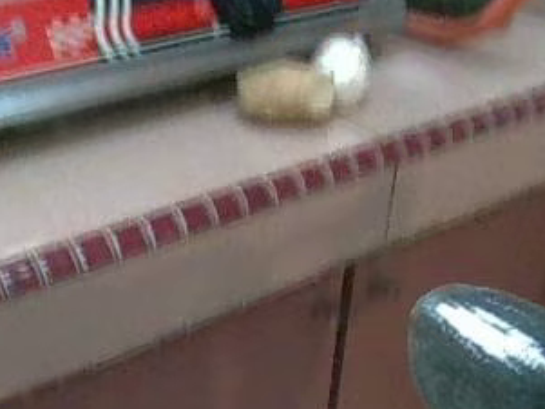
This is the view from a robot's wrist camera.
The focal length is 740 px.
In the actual world, the spot at pixel (363, 171) is how far from the spot at pixel (19, 221)? 20.2 cm
From where this photo was taken, how far away is the spot at pixel (344, 294)? 56.8 cm
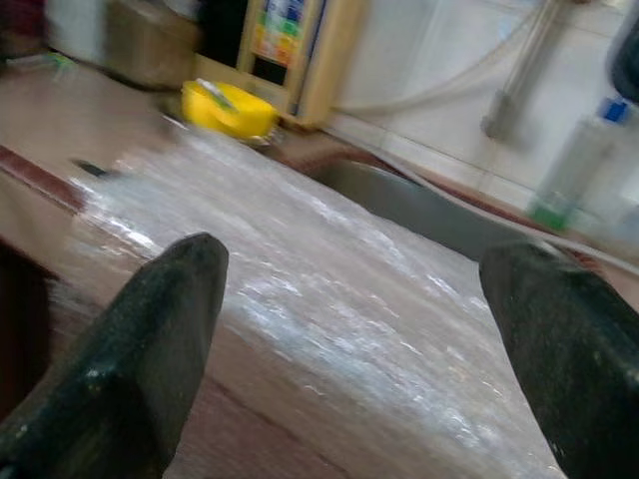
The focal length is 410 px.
In the actual world, the spot at pixel (345, 147) is how far from the spot at pixel (272, 261)? 46.0 cm
From where this photo was taken, how far away is the spot at pixel (6, 191)? 32.2 cm
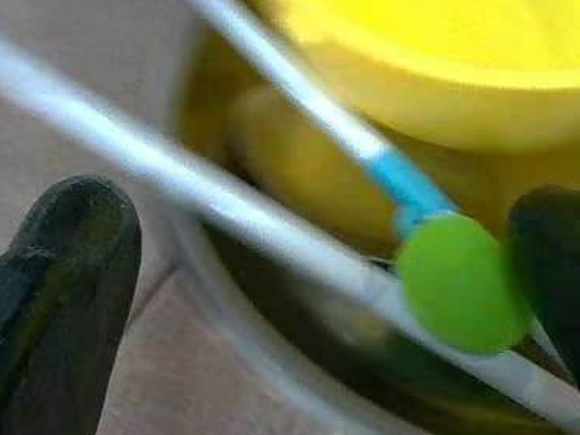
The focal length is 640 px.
In the actual world, the spot at pixel (484, 388) is how far from the spot at pixel (178, 398)? 6.1 cm
From where this photo was taken, how far away is the spot at pixel (212, 372)? 13.5 cm
